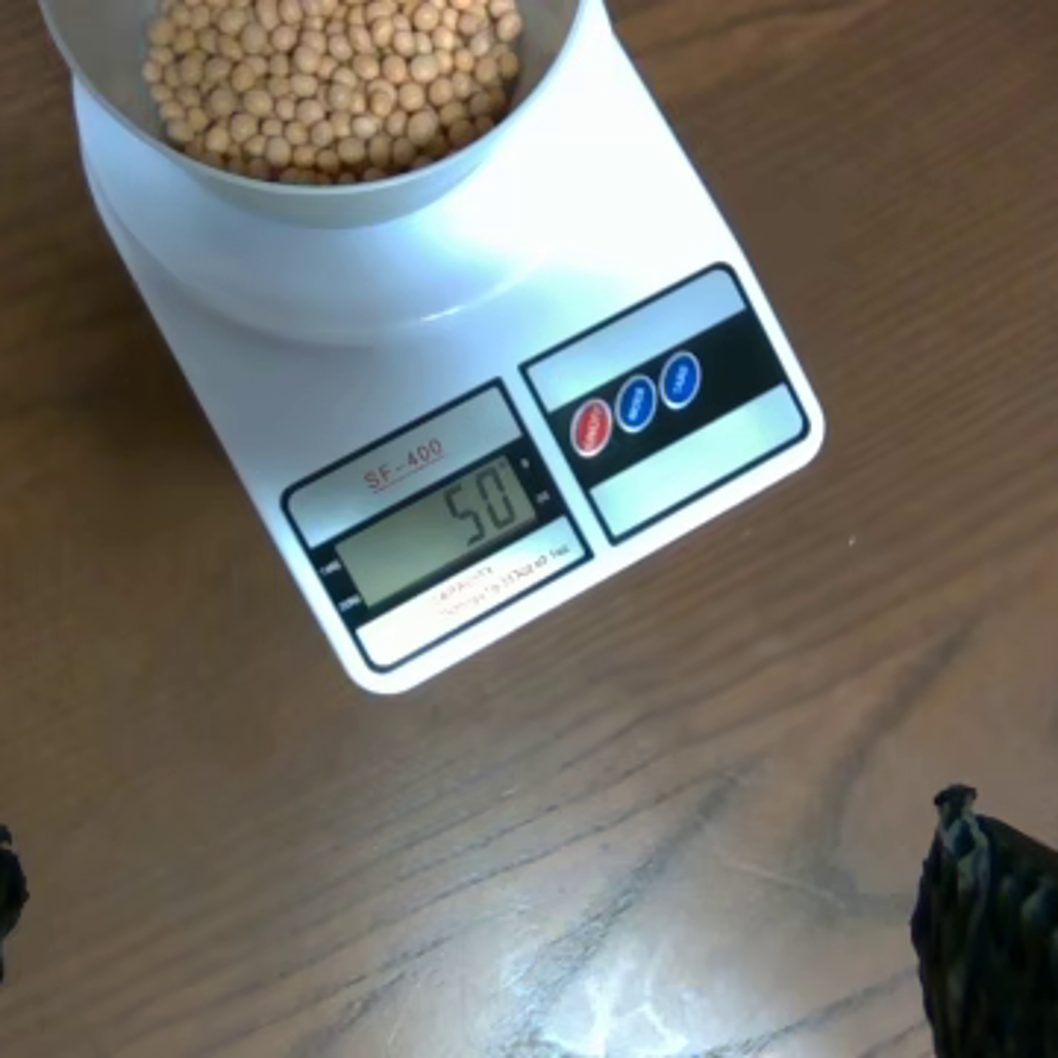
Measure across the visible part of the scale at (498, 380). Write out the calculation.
Real size ~ 15.1 cm
Edge pixels: (201, 405), (681, 150)
Size in the image = sqrt((681 - 201)**2 + (405 - 150)**2) = 544 px
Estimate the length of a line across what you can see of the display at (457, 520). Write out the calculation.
Real size ~ 5.2 cm
Edge pixels: (351, 578), (522, 486)
Size in the image = sqrt((522 - 351)**2 + (578 - 486)**2) = 194 px
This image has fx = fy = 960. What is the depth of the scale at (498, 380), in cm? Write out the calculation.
Depth = focal length * real size / size in the image = 960 * 15.1 / 544 = 26.6 cm
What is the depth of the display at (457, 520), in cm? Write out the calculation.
Depth = focal length * real size / size in the image = 960 * 5.2 / 194 = 25.7 cm
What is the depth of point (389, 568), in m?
0.253
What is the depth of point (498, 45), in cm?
23.6
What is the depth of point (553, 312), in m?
0.261
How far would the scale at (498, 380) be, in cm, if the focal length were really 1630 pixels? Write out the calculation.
Depth = focal length * real size / size in the image = 1630 * 15.1 / 544 = 45.2 cm
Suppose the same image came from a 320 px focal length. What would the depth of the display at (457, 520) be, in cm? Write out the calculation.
Depth = focal length * real size / size in the image = 320 * 5.2 / 194 = 8.6 cm
